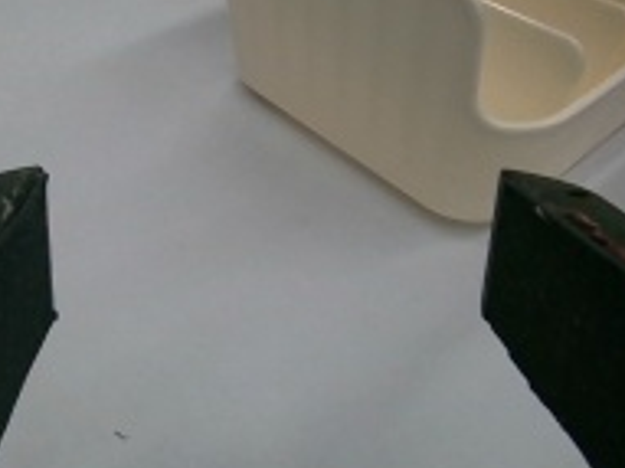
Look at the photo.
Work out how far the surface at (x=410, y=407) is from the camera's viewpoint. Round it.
0.20 meters

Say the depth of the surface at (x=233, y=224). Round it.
0.24 meters

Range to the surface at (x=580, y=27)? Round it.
0.24 meters

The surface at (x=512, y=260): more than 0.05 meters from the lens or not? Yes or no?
yes

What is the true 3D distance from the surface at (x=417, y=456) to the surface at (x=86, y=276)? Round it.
0.11 meters

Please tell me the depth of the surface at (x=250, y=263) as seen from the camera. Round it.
0.23 meters

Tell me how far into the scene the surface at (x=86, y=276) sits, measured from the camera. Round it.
0.23 meters

